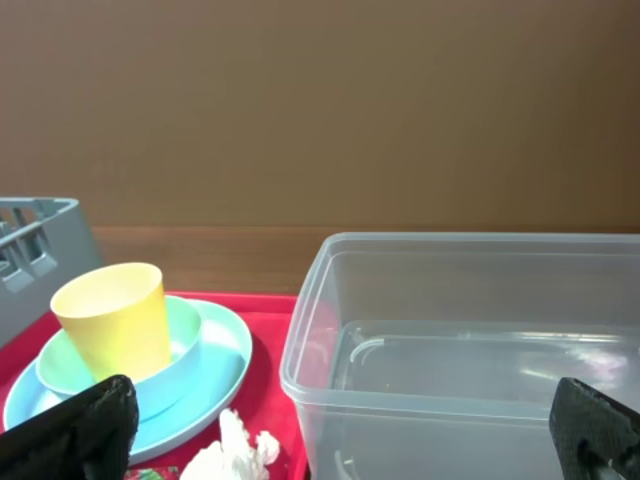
**What distance separates pixel [382, 248] from the camera (cm)?**
About 35.0 centimetres.

**Depth-wise, how much farther is pixel [330, 231] than pixel [124, 272] (cm)?**
My estimate is 27.4 centimetres.

**How much is the distance from pixel [379, 158] to pixel [512, 36] (cm)?**
The distance is about 21.1 centimetres.

**Identify the one closer to the camera: pixel [379, 158] or pixel [512, 36].**
Pixel [512, 36] is closer to the camera.

